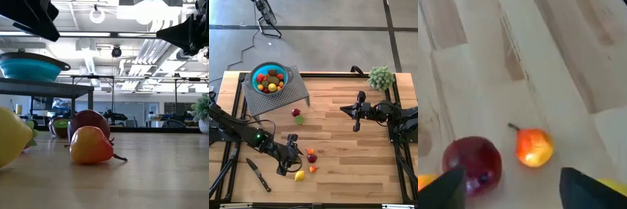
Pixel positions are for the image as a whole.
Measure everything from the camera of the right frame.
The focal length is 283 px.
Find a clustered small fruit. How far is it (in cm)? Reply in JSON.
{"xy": [472, 162], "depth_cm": 20.6}
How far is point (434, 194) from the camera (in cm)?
8.0
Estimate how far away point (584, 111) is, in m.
0.26
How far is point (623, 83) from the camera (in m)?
0.27
